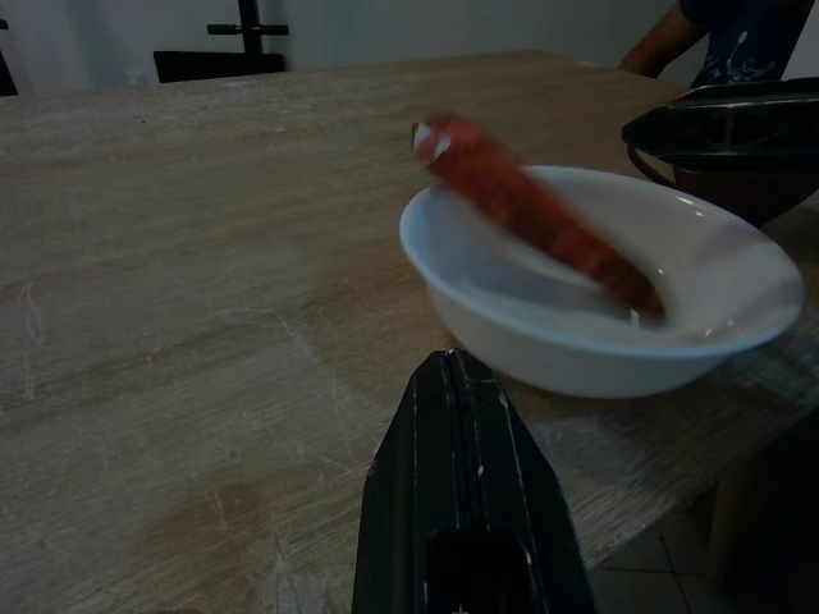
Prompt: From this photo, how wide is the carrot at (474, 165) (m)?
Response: about 0.025 m

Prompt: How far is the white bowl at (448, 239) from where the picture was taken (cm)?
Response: about 25.4 cm

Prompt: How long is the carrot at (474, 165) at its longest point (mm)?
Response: about 146 mm

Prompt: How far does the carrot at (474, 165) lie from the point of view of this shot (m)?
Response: about 0.229 m

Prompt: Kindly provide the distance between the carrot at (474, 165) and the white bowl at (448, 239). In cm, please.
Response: about 4.0 cm

